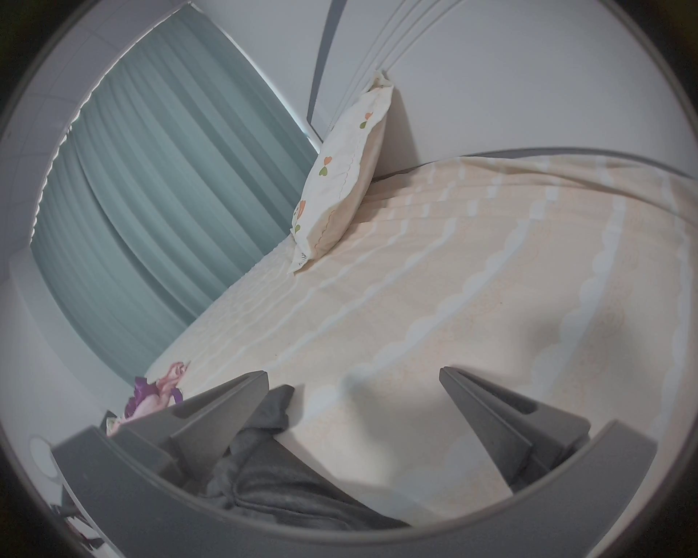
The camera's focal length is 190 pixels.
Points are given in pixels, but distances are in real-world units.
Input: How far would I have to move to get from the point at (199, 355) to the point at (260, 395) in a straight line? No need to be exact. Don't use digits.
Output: forty-six centimetres
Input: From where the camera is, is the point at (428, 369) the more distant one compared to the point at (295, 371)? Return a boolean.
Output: false
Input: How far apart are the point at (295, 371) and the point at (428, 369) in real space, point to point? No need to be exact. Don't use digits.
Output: twelve centimetres
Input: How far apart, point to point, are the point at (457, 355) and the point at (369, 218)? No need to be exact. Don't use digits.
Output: thirty-one centimetres
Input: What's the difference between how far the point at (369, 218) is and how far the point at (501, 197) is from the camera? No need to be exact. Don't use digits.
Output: twenty centimetres
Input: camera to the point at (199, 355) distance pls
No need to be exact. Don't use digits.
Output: thirty-eight centimetres
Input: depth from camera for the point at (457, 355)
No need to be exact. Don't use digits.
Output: nine centimetres
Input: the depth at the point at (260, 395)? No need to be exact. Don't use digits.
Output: eight centimetres
